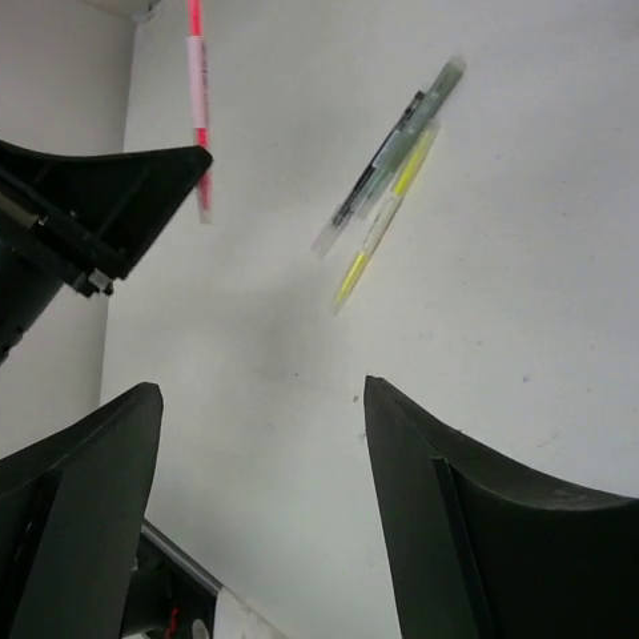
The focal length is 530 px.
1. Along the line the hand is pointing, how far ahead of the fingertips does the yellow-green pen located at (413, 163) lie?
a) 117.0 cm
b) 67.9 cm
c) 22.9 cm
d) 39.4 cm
c)
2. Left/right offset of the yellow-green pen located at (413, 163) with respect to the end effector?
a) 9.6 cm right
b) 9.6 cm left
a)
